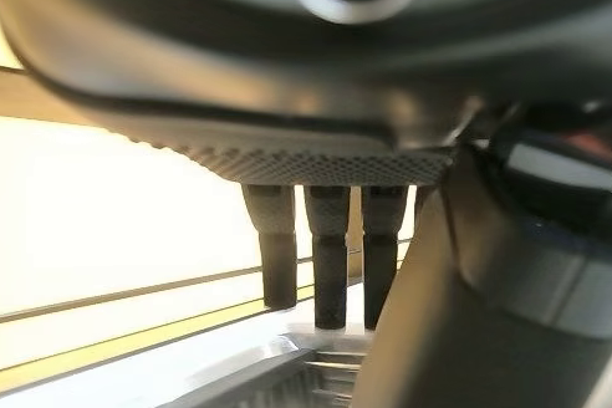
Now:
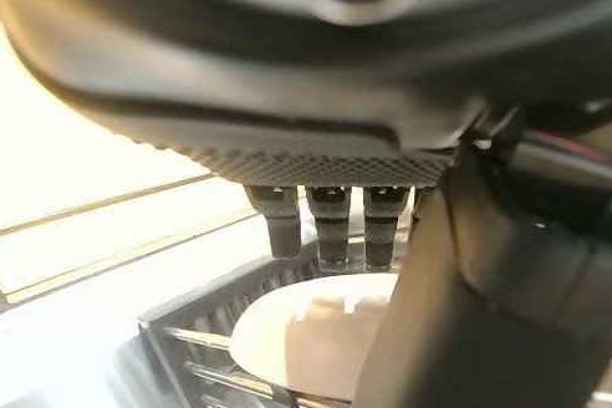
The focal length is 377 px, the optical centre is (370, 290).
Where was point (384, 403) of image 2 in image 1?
on the gripper
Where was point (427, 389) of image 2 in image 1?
on the gripper
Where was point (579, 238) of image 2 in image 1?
on the gripper
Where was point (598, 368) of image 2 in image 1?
on the gripper
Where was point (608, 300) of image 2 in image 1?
on the gripper
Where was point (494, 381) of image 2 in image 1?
on the gripper
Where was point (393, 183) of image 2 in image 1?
on the gripper
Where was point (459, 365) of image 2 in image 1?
on the gripper
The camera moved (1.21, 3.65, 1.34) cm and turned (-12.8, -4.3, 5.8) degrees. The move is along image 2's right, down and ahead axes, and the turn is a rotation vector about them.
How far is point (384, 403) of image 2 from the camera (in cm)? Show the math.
Match in image 1: it moves with the camera, so can't triangulate
Depth ~ 7.1 cm
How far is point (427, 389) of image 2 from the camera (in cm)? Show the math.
Match in image 1: it moves with the camera, so can't triangulate
Depth ~ 6.4 cm
